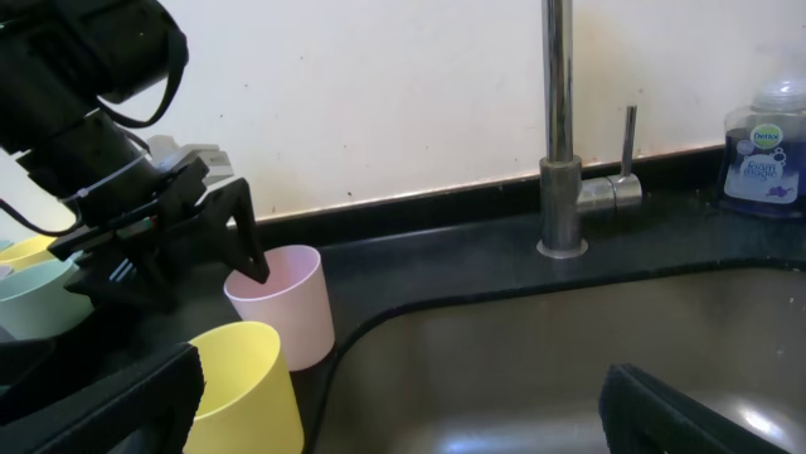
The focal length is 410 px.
Q1. In the camera view, does sliding the green cup at column 43, row 309 away from the yellow cup at column 247, row 423 mean moving it right or left?
1) left 2) right
A1. 1

Q2. Quick one: tapping the pink cup at column 286, row 303 to move it nearer the green cup at column 43, row 309. left or right side, as seen in the image?
1) right 2) left
A2. 1

Q3. In standard image coordinates, where y grows downward, which of the yellow cup at column 247, row 423 or the pink cup at column 286, row 303 has the larger y value?
1) the pink cup 2) the yellow cup
A3. 2

Q4. If you ran a tape measure from the lens to each object, which of the yellow cup at column 247, row 423 or the green cup at column 43, row 309 would give the smaller reading?
1) the yellow cup 2) the green cup
A4. 1

